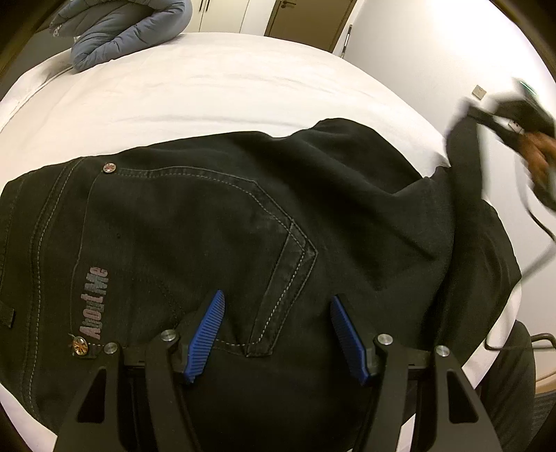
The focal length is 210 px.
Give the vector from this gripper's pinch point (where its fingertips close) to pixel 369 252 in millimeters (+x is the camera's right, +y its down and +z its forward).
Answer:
(64, -26, 5)

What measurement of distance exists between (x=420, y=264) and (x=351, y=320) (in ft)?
0.281

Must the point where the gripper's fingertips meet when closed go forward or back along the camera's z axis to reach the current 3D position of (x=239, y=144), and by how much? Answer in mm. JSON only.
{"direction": "forward", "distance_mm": 31}

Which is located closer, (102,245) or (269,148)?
(102,245)

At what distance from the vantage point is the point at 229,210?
0.429ft

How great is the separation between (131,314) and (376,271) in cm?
15.6

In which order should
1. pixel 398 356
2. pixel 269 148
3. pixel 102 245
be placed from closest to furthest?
pixel 398 356 < pixel 102 245 < pixel 269 148

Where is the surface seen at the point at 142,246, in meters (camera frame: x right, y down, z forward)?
(-0.082, 0.004, 0.111)

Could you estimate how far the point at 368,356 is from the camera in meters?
0.066

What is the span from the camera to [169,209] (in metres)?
0.122

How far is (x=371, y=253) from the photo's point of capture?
0.135 meters

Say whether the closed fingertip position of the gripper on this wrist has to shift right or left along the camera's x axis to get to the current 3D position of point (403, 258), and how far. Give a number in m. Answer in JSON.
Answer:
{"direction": "right", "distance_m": 0.091}

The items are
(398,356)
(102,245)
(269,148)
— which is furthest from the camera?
(269,148)

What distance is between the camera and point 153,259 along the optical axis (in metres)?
0.111

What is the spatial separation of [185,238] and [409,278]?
0.505 feet

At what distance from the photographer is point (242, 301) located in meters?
0.117

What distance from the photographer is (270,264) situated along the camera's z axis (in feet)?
0.414

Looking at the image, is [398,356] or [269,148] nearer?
[398,356]

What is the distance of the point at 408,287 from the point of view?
0.129m

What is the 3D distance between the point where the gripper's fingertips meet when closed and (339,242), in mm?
55

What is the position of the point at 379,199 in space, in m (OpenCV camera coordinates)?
(0.073, -0.029, 0.138)

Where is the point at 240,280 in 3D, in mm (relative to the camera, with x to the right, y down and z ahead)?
(-21, 24, 121)

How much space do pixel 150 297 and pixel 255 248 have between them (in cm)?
7.0

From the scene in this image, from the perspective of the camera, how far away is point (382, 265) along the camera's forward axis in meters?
0.133

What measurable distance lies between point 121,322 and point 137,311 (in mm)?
13

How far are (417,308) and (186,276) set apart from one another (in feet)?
0.516
